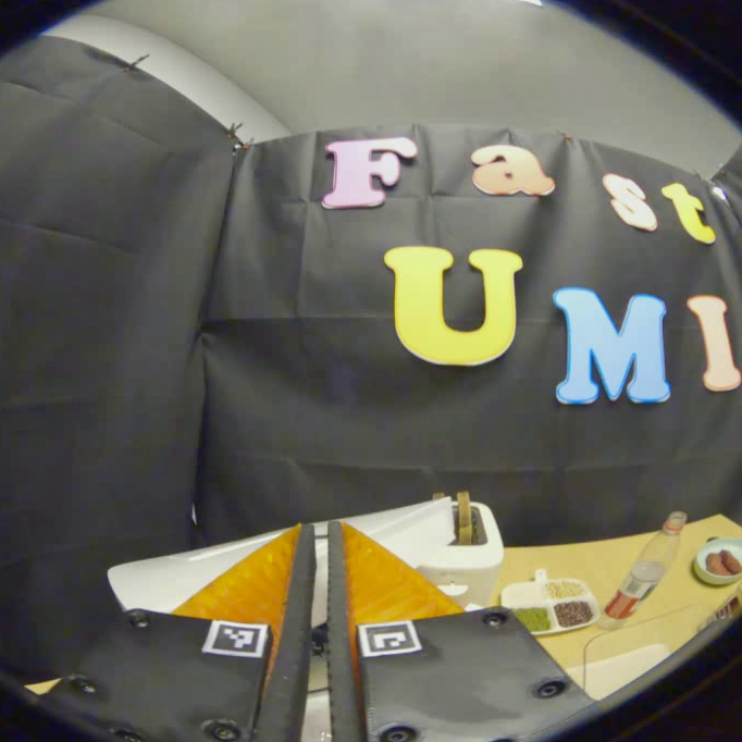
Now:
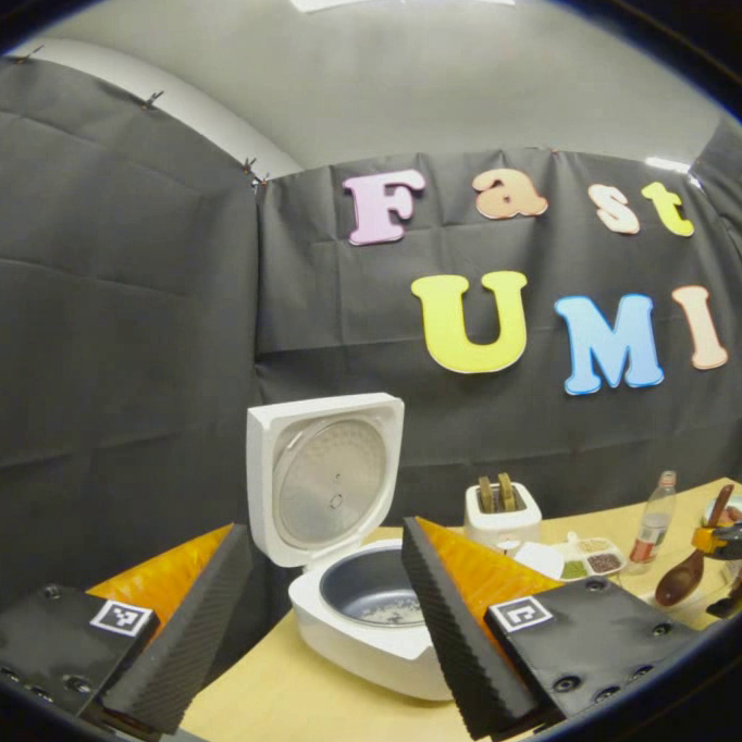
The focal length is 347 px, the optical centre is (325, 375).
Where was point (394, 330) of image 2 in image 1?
[360, 305]
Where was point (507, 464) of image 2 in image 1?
[475, 476]
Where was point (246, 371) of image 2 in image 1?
[187, 338]
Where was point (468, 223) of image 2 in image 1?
[460, 196]
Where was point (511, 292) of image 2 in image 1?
[503, 274]
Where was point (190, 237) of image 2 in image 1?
[149, 192]
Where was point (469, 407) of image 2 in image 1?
[439, 405]
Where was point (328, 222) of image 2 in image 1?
[302, 184]
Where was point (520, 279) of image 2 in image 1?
[515, 261]
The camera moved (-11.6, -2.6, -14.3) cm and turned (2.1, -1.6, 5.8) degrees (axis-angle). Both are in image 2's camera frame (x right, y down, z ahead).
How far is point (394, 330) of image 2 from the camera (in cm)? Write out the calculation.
Same point in image 1: (360, 305)
Lens distortion: too large to triangulate
Depth by eye ≈ 102.4 cm
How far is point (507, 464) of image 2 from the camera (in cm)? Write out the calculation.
Same point in image 1: (475, 476)
Lens distortion: too large to triangulate
Depth by eye ≈ 88.2 cm
